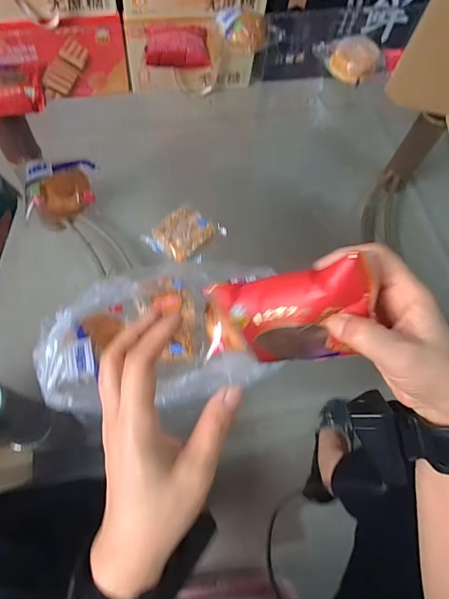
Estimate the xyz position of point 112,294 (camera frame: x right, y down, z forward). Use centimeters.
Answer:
(-13.0, -0.6, 45.4)

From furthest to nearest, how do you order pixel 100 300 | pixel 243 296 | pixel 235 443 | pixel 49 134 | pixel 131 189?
pixel 131 189
pixel 49 134
pixel 235 443
pixel 100 300
pixel 243 296

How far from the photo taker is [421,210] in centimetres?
123.6

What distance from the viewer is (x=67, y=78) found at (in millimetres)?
1238

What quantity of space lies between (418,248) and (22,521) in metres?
1.225

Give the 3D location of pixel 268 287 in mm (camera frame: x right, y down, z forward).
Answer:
(32, -8, 298)

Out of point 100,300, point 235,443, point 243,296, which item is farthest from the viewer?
point 235,443

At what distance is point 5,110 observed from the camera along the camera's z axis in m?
0.646

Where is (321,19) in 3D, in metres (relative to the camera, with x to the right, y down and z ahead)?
(0.299, -0.866, 1.265)

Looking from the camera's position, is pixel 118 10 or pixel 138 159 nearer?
pixel 118 10

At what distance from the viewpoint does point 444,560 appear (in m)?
0.296

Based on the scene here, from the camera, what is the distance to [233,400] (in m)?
0.251

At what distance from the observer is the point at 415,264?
125.5 centimetres

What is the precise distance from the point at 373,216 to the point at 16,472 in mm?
1067

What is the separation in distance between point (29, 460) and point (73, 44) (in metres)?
1.146

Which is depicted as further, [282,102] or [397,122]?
[282,102]

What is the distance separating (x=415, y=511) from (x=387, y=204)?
3.172 ft

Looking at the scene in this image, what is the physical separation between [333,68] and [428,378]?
66.9 centimetres

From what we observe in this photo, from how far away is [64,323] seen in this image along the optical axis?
43.3 centimetres

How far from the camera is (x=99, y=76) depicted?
4.151 feet

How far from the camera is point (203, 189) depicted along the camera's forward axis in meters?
1.560

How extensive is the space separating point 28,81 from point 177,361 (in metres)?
0.522

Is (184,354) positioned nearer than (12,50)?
Yes
